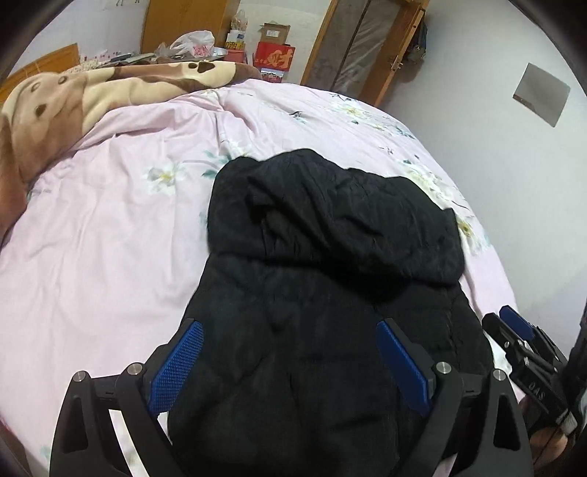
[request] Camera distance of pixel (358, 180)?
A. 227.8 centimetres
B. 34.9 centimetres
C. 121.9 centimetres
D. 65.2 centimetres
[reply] B.
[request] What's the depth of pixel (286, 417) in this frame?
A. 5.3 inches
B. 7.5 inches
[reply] B.
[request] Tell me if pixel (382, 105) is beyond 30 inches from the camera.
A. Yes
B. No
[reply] A.
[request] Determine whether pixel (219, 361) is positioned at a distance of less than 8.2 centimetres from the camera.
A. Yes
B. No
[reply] B.
